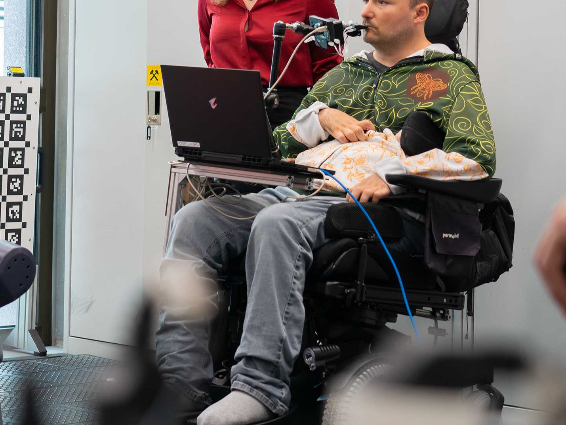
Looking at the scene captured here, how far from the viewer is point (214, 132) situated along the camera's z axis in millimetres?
2549

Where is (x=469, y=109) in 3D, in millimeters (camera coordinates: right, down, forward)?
(503, -282, 2736)

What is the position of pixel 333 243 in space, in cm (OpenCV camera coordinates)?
(13, 8, 253)

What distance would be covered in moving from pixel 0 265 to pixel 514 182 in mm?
1842

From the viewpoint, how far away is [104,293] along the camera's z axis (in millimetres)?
4304

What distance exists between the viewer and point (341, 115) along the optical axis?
2.78 meters

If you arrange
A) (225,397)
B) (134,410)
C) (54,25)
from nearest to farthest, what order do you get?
1. (134,410)
2. (225,397)
3. (54,25)

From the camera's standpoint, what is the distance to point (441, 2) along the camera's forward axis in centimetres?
291

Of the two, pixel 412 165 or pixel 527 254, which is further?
pixel 527 254

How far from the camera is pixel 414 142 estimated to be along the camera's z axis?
8.88 ft

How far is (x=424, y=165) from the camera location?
2567 millimetres

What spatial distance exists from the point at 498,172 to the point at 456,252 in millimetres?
1076

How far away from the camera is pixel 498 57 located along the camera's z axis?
347 cm

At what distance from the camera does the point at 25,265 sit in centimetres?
249

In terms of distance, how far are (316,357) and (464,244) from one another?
0.46 meters

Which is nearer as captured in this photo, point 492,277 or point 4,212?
point 492,277

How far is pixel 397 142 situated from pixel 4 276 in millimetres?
1123

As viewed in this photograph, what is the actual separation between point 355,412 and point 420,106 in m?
2.35

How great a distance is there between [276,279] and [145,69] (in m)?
1.94

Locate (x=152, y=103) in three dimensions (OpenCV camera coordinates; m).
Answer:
(-0.55, -0.46, 4.12)

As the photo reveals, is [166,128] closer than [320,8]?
No

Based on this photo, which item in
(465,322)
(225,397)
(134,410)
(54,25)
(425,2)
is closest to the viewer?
(134,410)

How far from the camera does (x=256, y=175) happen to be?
2.49 meters
